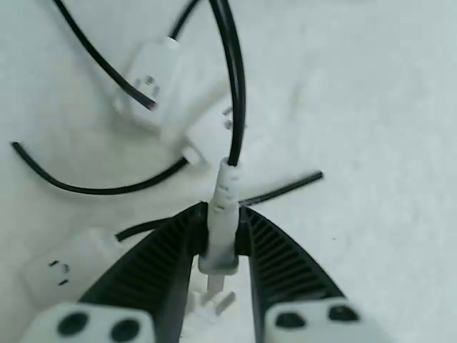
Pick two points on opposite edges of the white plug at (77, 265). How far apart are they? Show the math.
Actual size ≈ 6.2 cm
Edges: (30, 294), (118, 242)
Size in pixels = √((118 - 30)² + (294 - 242)²) = 102 px
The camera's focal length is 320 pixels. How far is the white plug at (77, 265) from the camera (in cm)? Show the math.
Depth = focal length × actual size / size in pixels = 320 × 6.2 / 102 = 19.5 cm
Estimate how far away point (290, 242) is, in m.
0.107
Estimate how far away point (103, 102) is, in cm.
21.6
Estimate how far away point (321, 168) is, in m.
0.204
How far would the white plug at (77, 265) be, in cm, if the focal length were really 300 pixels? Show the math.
Depth = focal length × actual size / size in pixels = 300 × 6.2 / 102 = 18.2 cm
